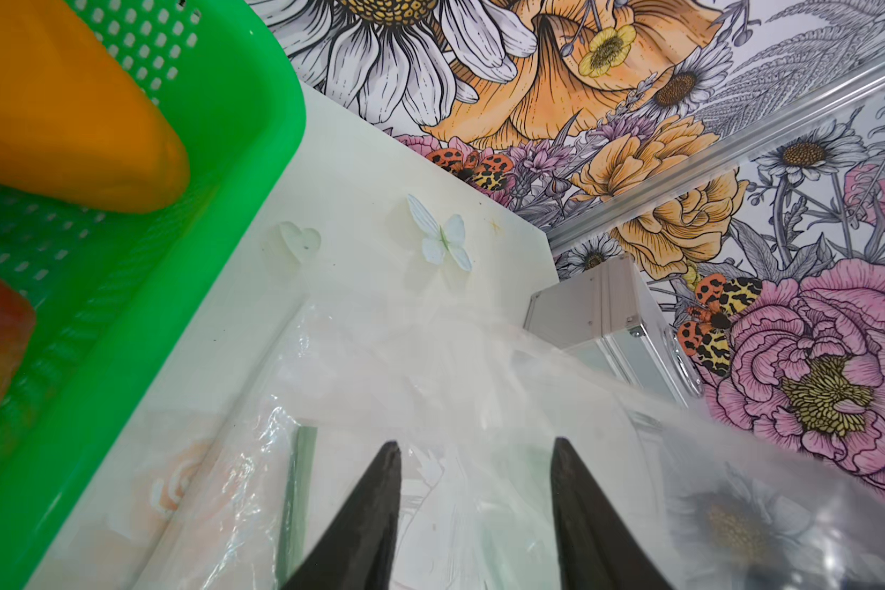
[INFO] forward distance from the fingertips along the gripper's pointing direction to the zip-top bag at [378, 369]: 168 millimeters
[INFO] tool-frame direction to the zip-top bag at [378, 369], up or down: Down
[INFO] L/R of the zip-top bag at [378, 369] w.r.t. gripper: Left
